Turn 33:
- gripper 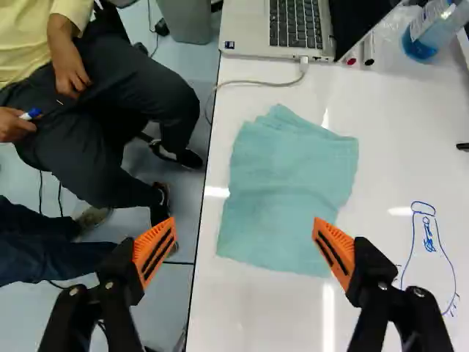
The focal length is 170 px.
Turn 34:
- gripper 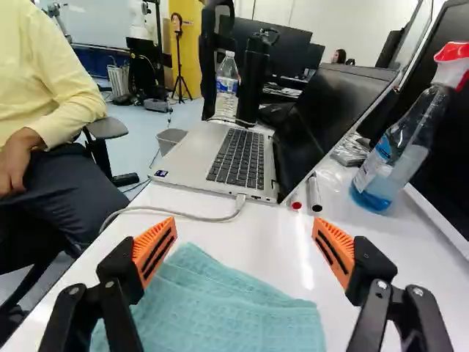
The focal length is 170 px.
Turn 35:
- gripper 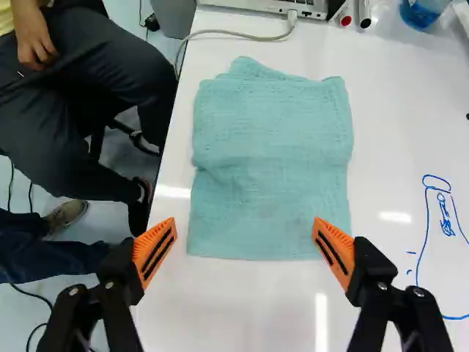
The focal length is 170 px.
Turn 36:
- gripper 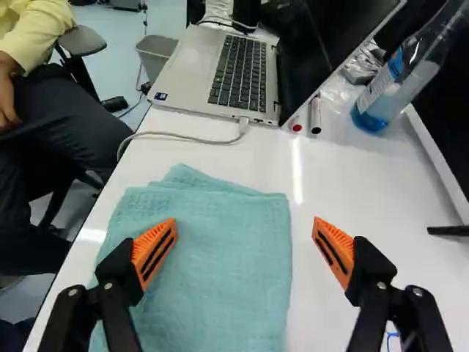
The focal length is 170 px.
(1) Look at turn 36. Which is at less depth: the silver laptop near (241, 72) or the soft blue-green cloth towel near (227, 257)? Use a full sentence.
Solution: In the depth comparison of the silver laptop near (241, 72) and the soft blue-green cloth towel near (227, 257), the closer one is the soft blue-green cloth towel.
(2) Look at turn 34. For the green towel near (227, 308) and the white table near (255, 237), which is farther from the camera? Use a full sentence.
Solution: Given the green towel near (227, 308) and the white table near (255, 237), the farther one from the lens is the white table.
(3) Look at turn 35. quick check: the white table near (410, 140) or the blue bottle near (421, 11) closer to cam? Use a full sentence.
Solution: Checking the white table near (410, 140) against the blue bottle near (421, 11), the one with less depth is the white table.
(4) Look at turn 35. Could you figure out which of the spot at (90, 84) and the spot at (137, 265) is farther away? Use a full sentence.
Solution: Between the spot at (90, 84) and the spot at (137, 265), the greater distance from the camera belongs to the spot at (90, 84).
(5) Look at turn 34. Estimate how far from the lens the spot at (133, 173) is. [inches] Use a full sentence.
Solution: Relative to the camera, the spot at (133, 173) sits at a depth of 55.2 in.
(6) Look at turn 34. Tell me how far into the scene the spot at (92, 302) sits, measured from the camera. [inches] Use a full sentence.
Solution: The estimated depth of the spot at (92, 302) from the camera is 4.0 in.
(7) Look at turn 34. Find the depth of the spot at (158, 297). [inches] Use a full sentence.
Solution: The camera sees the spot at (158, 297) at a depth of 6.1 in.
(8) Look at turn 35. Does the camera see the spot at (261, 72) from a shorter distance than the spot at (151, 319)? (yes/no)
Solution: No.
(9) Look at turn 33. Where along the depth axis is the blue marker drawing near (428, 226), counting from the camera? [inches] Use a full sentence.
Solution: The blue marker drawing near (428, 226) sits 10.6 in from the camera.
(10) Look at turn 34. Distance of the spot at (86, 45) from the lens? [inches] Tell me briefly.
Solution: The spot at (86, 45) sits 133.5 in from the camera.
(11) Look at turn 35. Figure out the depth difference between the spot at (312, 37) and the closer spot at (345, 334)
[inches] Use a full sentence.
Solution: Seen from the camera, the spot at (312, 37) lies further off than the spot at (345, 334) by about 4.4 in.
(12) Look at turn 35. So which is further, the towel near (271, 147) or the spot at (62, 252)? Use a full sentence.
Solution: Between the spot at (62, 252) and the towel near (271, 147), the one that lies farther from the camera is the spot at (62, 252).
